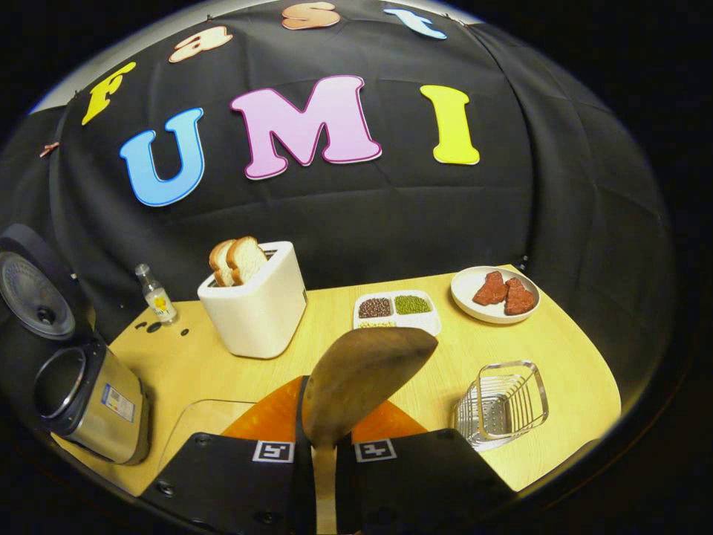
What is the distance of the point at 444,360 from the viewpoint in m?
0.335

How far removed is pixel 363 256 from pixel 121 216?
805mm

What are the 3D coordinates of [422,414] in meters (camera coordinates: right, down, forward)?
(0.094, 0.212, 0.247)

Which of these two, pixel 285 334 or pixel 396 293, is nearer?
pixel 285 334

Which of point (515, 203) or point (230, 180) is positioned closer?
point (230, 180)

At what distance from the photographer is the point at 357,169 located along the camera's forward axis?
0.575m

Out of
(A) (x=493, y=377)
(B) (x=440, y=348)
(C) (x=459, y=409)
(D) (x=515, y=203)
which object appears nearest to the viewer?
(C) (x=459, y=409)

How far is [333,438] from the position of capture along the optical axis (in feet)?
0.228

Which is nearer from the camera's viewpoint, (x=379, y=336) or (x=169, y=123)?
(x=379, y=336)

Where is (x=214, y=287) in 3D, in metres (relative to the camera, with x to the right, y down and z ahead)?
(-0.230, 0.036, 0.338)

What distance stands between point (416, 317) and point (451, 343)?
0.305 feet

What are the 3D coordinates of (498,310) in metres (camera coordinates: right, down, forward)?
(0.291, 0.094, 0.412)

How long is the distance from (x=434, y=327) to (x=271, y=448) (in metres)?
0.386

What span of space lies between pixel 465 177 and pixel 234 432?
0.776 metres

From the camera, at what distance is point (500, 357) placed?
309 mm

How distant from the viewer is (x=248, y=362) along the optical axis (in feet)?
1.203

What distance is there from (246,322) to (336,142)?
20.52 inches

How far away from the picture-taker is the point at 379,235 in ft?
2.169

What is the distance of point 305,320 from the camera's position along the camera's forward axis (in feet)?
1.584

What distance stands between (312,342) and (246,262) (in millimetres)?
202

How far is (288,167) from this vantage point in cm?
54.4

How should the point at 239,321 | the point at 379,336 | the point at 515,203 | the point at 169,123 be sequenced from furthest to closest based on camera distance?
the point at 515,203 > the point at 169,123 > the point at 239,321 > the point at 379,336

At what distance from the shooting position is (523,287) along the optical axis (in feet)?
1.465
